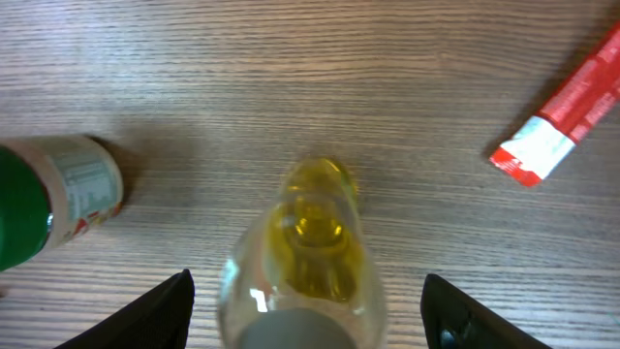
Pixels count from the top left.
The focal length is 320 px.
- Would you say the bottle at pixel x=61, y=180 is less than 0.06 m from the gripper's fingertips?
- No
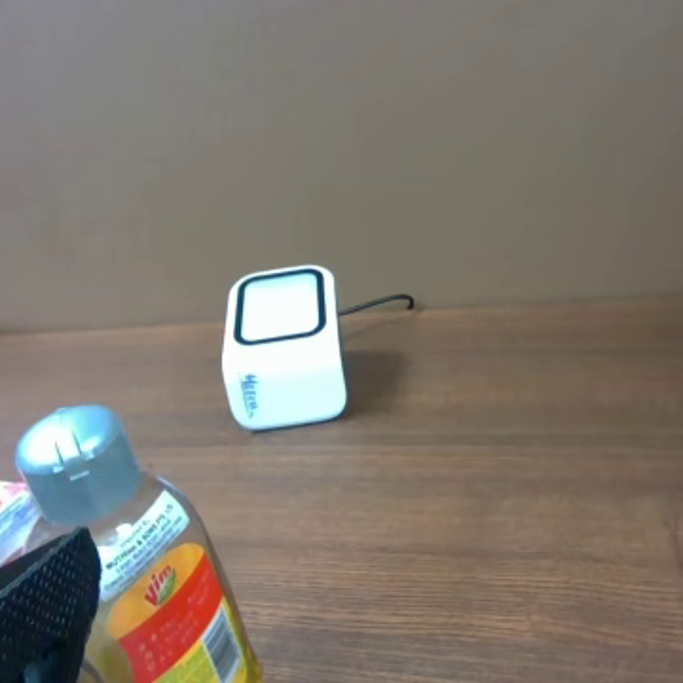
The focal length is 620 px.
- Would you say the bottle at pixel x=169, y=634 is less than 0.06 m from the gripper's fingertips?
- No
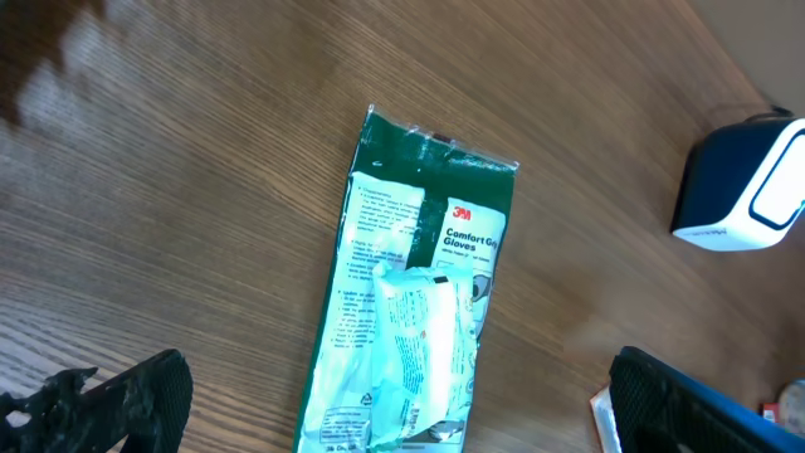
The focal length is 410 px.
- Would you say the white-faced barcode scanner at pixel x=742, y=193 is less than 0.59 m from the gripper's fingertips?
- Yes
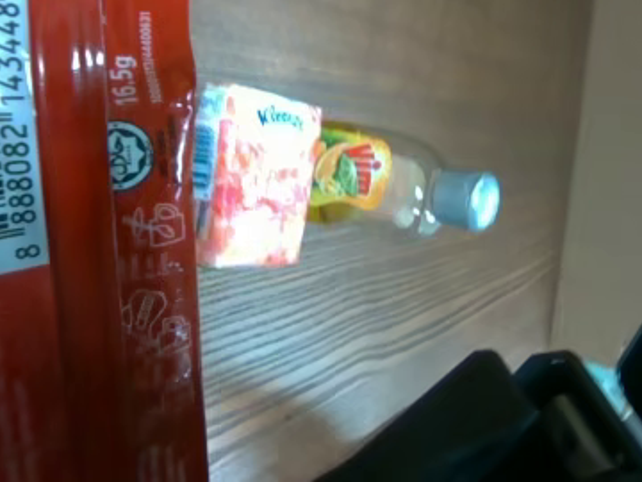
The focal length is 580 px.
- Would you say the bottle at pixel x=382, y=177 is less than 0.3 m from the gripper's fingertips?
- Yes
